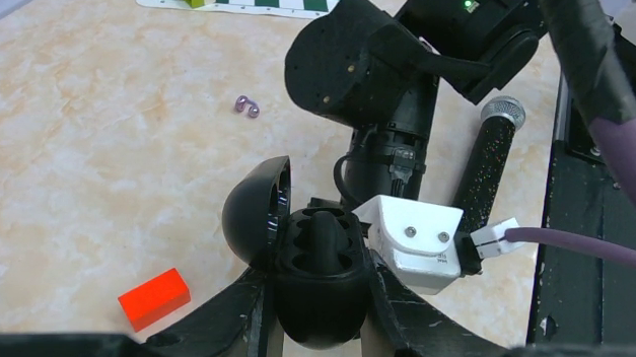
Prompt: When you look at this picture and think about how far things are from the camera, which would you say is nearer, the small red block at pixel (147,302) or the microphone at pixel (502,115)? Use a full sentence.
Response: Comparing the small red block at pixel (147,302) with the microphone at pixel (502,115), the nearer to the camera is the small red block.

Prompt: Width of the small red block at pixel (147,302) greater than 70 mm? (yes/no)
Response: No.

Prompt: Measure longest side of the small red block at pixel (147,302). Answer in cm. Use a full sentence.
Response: The estimate for the length of the small red block at pixel (147,302) is 5.0 cm.

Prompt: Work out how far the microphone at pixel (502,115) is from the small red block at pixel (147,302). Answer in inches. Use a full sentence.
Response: In the real scene, the microphone at pixel (502,115) and the small red block at pixel (147,302) are separated by 17.1 in, point to point.

